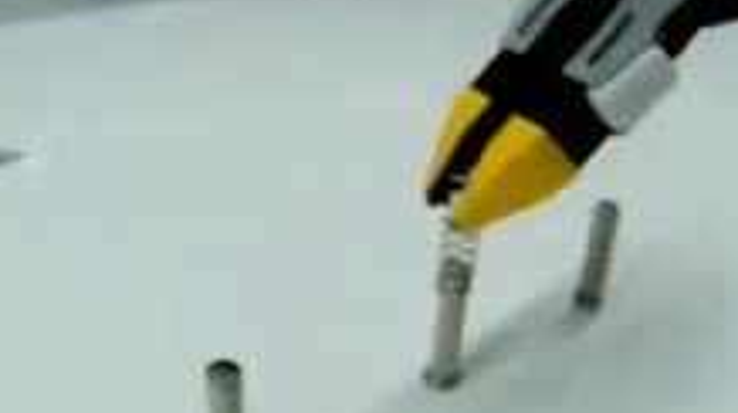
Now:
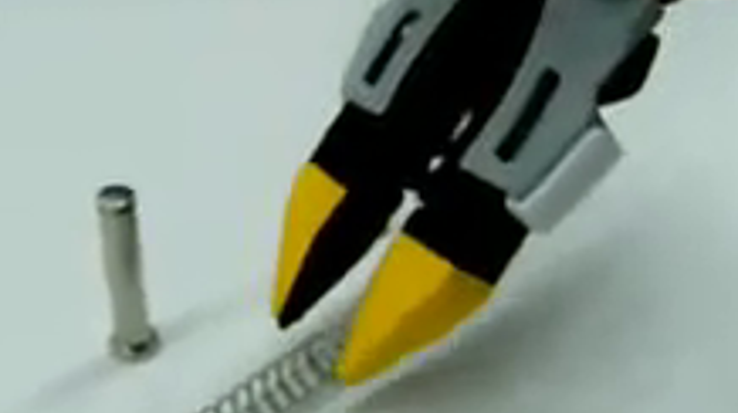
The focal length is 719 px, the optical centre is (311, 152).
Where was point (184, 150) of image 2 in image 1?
[268, 293]
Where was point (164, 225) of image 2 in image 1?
[253, 371]
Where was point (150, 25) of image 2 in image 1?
[227, 155]
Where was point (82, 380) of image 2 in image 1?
out of view
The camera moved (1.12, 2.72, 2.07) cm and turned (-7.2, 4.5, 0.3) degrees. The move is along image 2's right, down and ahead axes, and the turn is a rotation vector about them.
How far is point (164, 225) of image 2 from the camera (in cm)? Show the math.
Same point in image 1: (253, 371)
Lens distortion: too large to triangulate
Depth by eye ≈ 28.7 cm
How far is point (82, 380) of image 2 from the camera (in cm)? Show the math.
Same point in image 1: out of view, so can't triangulate
Depth by eye ≈ 20.9 cm
